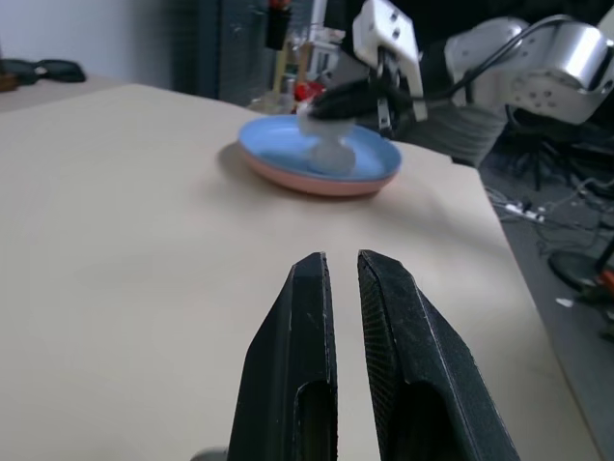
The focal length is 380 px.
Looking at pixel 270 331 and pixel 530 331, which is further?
pixel 530 331

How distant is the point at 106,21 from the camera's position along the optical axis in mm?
822

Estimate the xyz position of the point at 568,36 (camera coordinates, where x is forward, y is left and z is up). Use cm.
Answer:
(28.9, -20.2, 15.1)

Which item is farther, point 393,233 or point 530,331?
point 393,233

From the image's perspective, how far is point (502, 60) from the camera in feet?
1.02

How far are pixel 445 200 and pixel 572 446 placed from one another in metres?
0.28

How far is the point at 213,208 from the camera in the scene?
33.4cm

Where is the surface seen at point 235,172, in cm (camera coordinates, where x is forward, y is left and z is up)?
(39.7, 7.5, 6.1)

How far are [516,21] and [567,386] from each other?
0.29m

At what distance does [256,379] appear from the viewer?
0.06m

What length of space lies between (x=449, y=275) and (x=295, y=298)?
0.857 ft

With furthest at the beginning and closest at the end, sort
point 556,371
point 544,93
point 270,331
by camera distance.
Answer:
point 544,93
point 556,371
point 270,331

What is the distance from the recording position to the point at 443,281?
0.980 feet

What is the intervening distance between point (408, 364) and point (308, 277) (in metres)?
0.03

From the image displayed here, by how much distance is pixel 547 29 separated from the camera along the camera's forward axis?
29.9 centimetres

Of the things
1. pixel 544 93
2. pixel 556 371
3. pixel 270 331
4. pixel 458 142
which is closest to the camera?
pixel 270 331

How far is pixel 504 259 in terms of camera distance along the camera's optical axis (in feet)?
1.13

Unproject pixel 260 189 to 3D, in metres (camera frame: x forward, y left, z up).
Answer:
(0.374, 0.046, 0.040)

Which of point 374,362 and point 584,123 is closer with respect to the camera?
point 374,362

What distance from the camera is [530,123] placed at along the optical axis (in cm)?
36.1

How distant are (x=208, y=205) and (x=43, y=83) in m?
0.50

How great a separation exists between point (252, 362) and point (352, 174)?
0.38 meters

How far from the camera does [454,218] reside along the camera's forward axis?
1.299 ft
